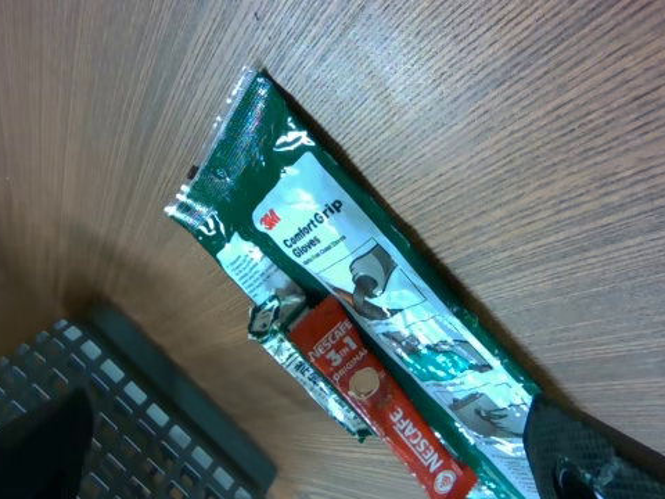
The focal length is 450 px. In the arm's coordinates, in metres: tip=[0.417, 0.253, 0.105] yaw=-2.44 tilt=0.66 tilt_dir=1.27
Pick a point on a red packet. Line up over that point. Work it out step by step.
Red packet: at (327, 338)
Going straight down, the gripper lands at: (481, 163)
Gap right in the image ≈ -0.045 m
Gap up in the image ≈ -0.112 m
Image right, in the arm's axes = (cos(yaw), sin(yaw)) = (cos(-2.44), sin(-2.44)) = (-0.764, -0.645)
Image up, in the arm's axes = (-sin(yaw), cos(yaw)) = (0.645, -0.764)
Move = gap right × image right + gap up × image up = -0.045 × (-0.764, -0.645) + (-0.112) × (0.645, -0.764) = (-0.038, 0.115) m
Goal = tip + move = (0.417, 0.253) + (-0.038, 0.115) = (0.379, 0.368) m
Length of the move = √((-0.038)² + 0.115²) = 0.121 m
Already lined up (within 0.02 m)? 0.121 ≥ 0.02, so no
